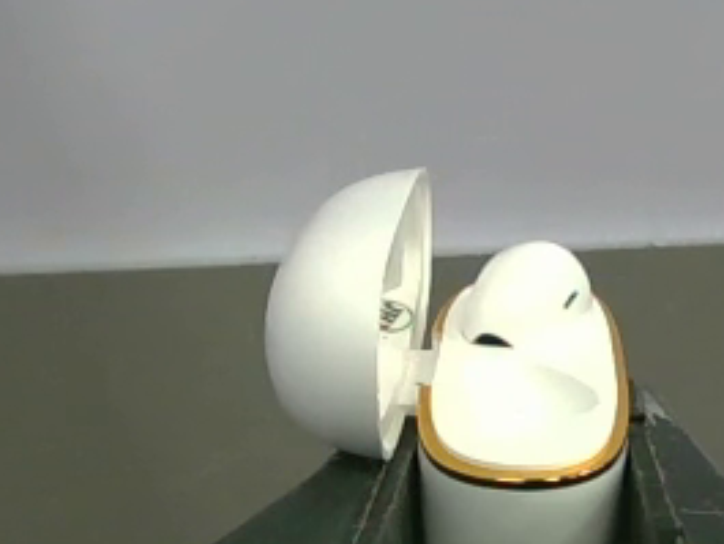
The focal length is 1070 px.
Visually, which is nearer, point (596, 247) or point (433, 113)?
point (433, 113)

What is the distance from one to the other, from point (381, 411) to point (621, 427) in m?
0.026

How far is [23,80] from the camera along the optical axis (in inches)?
24.40

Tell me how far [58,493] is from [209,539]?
2.77 inches

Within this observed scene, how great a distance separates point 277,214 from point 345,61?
0.110 meters

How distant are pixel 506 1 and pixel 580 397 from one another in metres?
0.588

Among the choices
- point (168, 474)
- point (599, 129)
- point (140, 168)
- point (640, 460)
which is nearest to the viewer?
point (640, 460)

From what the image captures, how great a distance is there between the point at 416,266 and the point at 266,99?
53.9 centimetres

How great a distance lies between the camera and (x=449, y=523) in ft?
0.362

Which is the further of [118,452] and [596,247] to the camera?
[596,247]

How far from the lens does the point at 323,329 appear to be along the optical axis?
0.110 m

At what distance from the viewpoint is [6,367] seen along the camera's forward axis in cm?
56.1

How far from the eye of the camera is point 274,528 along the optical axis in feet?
0.318

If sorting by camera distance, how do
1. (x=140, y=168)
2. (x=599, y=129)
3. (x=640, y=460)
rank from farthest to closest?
(x=599, y=129)
(x=140, y=168)
(x=640, y=460)

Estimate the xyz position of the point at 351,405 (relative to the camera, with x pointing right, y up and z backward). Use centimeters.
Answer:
(-0.1, -1.4, -11.1)

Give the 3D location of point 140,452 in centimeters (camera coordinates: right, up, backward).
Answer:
(-10.1, -8.4, -51.4)

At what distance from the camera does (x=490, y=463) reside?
10.6 centimetres

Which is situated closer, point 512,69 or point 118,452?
point 118,452

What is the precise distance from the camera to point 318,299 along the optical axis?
0.112m

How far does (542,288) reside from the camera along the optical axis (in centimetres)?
13.2

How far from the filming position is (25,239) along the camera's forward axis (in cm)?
66.6

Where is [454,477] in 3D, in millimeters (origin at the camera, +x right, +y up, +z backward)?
(9, -21, -107)

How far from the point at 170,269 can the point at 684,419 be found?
0.313 meters
